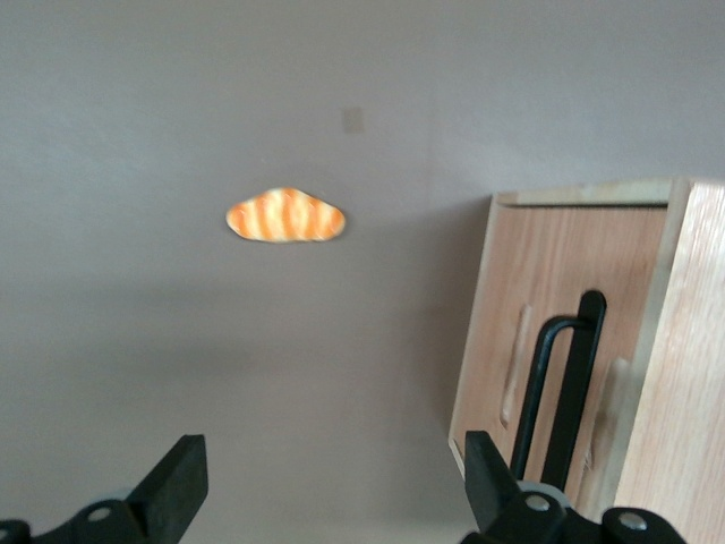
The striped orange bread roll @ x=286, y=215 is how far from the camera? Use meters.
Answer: 0.50 meters.
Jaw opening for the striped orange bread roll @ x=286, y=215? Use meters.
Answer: 0.06 meters.
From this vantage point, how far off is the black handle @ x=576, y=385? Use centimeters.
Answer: 31 centimeters.
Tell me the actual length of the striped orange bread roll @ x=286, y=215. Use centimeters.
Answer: 14 centimeters.
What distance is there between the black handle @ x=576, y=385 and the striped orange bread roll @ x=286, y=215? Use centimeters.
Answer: 34 centimeters.
